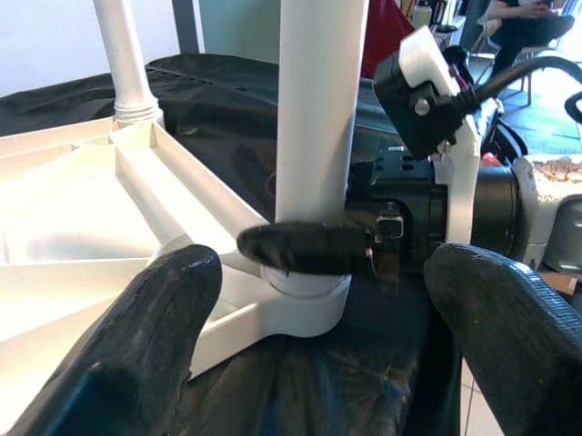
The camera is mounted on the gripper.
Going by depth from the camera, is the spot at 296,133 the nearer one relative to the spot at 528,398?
no
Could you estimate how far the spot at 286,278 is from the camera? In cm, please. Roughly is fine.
20 centimetres
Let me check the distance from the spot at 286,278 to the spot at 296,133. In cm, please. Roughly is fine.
8 centimetres
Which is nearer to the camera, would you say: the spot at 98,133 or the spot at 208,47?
the spot at 98,133
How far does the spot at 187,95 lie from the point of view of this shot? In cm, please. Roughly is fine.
53 centimetres
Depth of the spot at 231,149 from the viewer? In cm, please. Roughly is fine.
42 centimetres
